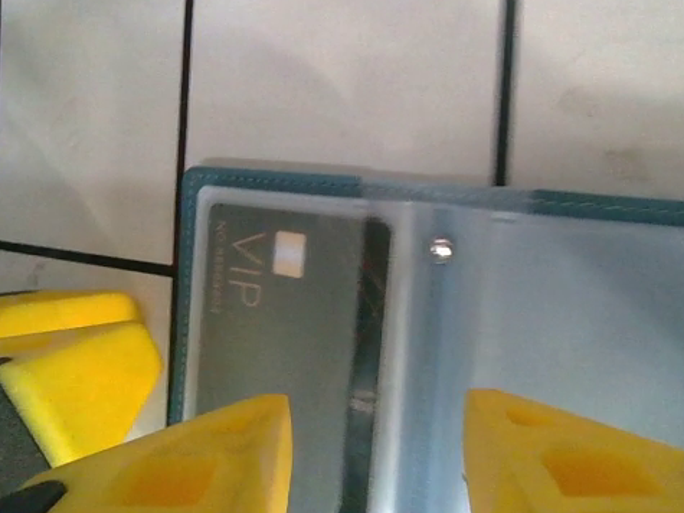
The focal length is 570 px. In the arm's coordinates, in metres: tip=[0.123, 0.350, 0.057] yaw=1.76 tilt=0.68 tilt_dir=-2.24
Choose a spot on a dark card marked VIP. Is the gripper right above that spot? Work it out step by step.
Dark card marked VIP: pixel (280, 339)
Going straight down, the gripper lands at: (455, 372)
Gap right in the image ≈ -0.047 m
Gap up in the image ≈ 0.005 m
Image right, in the arm's axes = (cos(yaw), sin(yaw)) = (cos(1.76), sin(1.76)) = (-0.188, 0.982)
Image up, in the arm's axes = (-sin(yaw), cos(yaw)) = (-0.982, -0.188)
Move = gap right × image right + gap up × image up = -0.047 × (-0.188, 0.982) + 0.005 × (-0.982, -0.188) = (0.004, -0.047) m
New position = tip + move = (0.123, 0.350) + (0.004, -0.047) = (0.127, 0.303) m
Distance to move = √(0.004² + (-0.047)²) = 0.047 m
Lined up (within 0.02 m)? 0.047 ≥ 0.02, so no
